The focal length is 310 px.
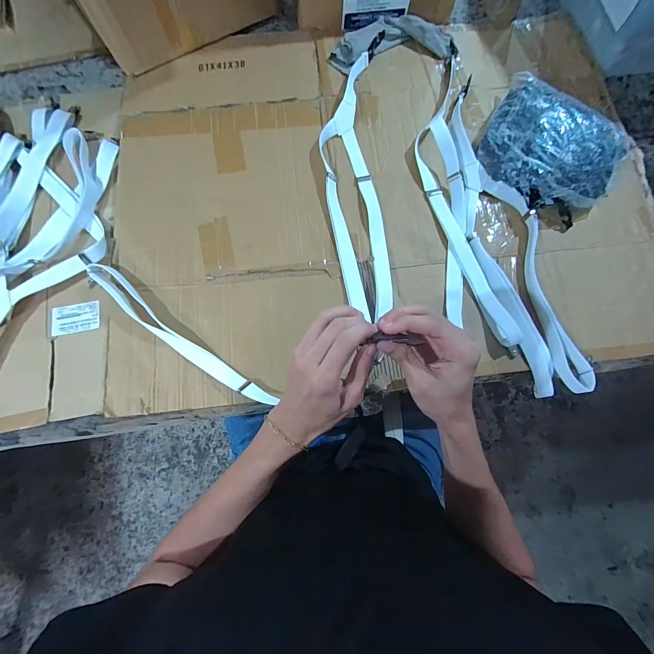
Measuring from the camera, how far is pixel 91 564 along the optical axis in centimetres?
108.9

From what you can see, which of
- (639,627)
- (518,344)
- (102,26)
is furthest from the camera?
(639,627)

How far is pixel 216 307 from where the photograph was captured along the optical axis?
20.61 inches

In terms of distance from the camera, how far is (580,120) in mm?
522

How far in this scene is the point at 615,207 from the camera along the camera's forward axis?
0.561 metres

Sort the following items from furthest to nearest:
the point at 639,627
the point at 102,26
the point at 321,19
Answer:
the point at 639,627 > the point at 321,19 > the point at 102,26

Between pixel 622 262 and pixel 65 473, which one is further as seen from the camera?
pixel 65 473

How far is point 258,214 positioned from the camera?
567 mm

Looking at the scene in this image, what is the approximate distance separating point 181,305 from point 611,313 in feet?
2.407

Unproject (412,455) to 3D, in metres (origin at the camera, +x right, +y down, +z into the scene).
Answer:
(0.153, 0.231, 0.553)

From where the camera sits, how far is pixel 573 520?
119.4 cm

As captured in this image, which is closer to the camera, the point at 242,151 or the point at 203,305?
the point at 203,305

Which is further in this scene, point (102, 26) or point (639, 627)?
point (639, 627)

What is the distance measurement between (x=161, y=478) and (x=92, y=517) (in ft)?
0.869

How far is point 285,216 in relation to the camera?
0.567 meters

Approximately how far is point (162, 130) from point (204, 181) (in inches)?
5.44

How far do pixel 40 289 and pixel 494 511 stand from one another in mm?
731

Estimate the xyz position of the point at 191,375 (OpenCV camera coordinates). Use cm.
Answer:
(-21.8, 7.9, 49.5)

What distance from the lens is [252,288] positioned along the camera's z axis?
53.1 centimetres

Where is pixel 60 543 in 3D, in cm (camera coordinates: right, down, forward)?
(-95.8, 78.0, 110.5)

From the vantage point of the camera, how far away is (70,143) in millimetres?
582

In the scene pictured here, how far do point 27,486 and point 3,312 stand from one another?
1.084 meters

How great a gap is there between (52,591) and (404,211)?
163.7 centimetres
